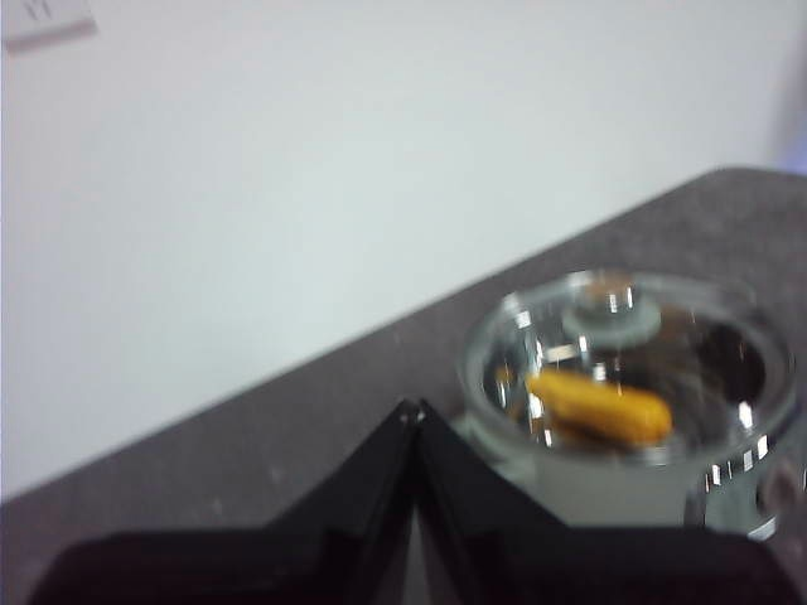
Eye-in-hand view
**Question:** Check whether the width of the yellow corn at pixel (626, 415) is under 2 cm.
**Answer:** Nope.

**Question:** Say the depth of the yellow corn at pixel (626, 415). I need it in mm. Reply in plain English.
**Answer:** Measured from the camera, the yellow corn at pixel (626, 415) is 452 mm away.

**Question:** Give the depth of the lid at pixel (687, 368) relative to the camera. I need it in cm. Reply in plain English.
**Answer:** The lid at pixel (687, 368) lies at roughly 51.8 cm from the camera.

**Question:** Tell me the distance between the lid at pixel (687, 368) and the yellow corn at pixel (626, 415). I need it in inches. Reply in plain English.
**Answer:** The straight-line distance between the lid at pixel (687, 368) and the yellow corn at pixel (626, 415) is 4.2 in.

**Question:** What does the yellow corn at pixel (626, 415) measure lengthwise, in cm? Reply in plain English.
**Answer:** The maximum extent of the yellow corn at pixel (626, 415) is roughly 12.1 cm.

